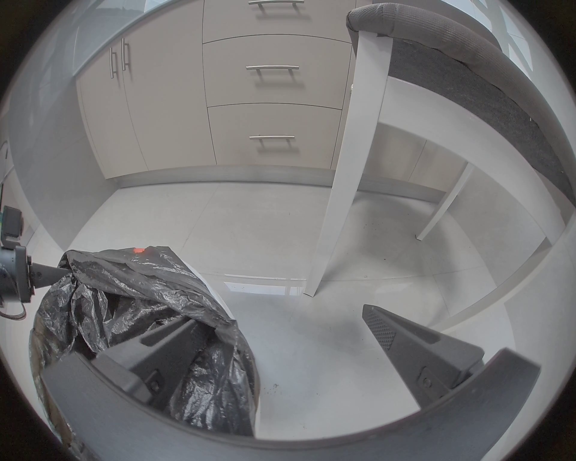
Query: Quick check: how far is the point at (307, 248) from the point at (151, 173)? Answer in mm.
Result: About 849 millimeters.
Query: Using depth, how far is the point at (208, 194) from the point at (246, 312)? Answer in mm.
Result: About 507 millimeters.
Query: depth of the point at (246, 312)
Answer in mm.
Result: About 313 millimeters.
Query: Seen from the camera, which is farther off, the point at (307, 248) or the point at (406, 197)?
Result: The point at (406, 197).
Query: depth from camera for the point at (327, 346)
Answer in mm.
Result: About 269 millimeters.
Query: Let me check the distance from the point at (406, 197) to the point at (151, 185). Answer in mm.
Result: About 1383 millimeters.
